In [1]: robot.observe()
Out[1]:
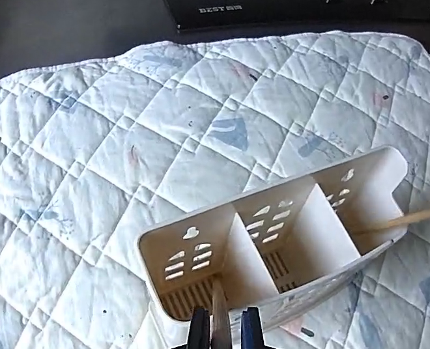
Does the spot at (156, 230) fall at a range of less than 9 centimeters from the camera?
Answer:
Nope.
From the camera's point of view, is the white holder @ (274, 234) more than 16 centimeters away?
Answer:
Yep.
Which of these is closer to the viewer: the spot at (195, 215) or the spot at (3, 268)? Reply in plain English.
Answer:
It looks like the spot at (195, 215) is nearer.
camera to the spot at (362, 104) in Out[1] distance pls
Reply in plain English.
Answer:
About 49.0 centimeters from the camera.
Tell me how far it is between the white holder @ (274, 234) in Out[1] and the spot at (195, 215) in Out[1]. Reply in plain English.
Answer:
Around 9.8 centimeters, point to point.
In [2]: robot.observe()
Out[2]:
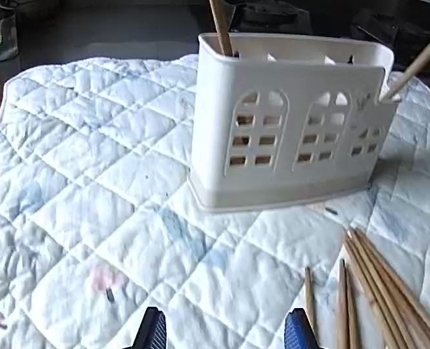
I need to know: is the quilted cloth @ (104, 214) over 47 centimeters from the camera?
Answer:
Nope.
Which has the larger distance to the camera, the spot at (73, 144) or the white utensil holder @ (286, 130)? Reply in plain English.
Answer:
The spot at (73, 144) is more distant.
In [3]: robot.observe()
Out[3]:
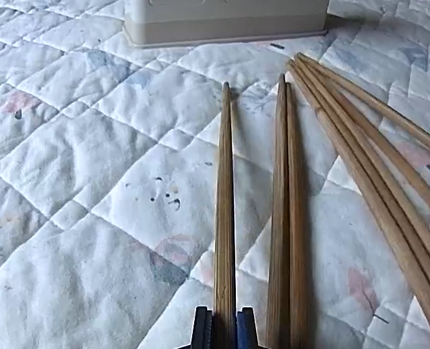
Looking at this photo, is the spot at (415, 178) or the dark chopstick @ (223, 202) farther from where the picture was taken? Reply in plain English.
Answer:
The farther one is the spot at (415, 178).
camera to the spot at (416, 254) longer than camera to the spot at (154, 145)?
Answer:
Nope.
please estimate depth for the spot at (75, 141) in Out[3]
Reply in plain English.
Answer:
22.5 centimeters or so.
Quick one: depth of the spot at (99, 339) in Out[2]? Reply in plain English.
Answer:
I'd say 24.3 centimeters.
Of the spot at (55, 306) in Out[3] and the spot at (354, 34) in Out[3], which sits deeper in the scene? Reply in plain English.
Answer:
I'd go with the spot at (354, 34) in Out[3].
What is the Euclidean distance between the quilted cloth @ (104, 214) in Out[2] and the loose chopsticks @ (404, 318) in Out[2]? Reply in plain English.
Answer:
roughly 26.2 centimeters
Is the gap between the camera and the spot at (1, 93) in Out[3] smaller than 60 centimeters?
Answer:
Yep.
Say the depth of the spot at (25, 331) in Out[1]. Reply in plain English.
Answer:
Approximately 30.5 centimeters.
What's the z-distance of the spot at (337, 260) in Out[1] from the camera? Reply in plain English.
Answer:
It's about 26.7 centimeters away.
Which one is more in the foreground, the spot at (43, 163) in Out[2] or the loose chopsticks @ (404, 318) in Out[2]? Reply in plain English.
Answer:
It's the loose chopsticks @ (404, 318) in Out[2].
